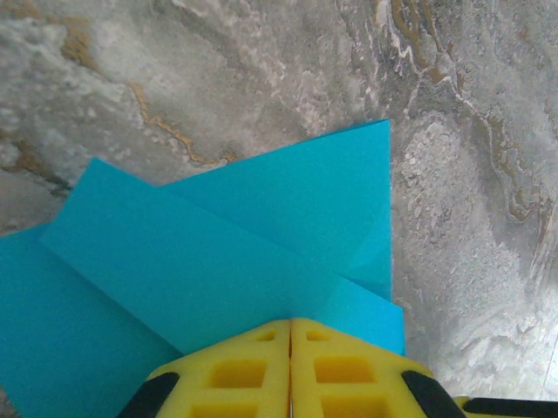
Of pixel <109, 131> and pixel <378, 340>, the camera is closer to pixel <109, 131>.
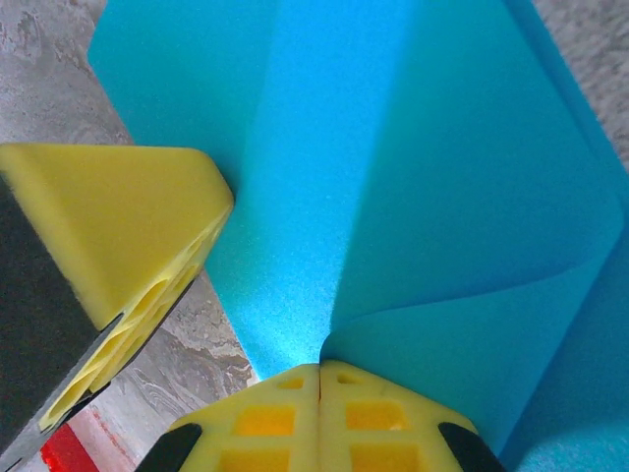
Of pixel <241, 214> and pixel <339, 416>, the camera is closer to pixel <339, 416>.
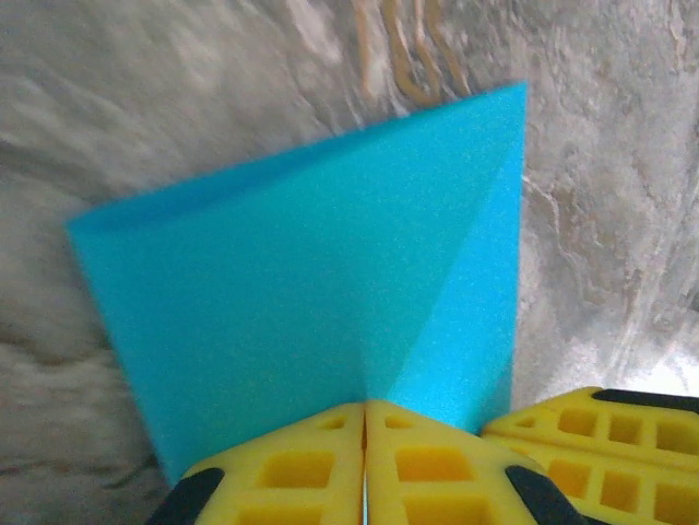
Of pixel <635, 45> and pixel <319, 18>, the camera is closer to pixel <319, 18>.
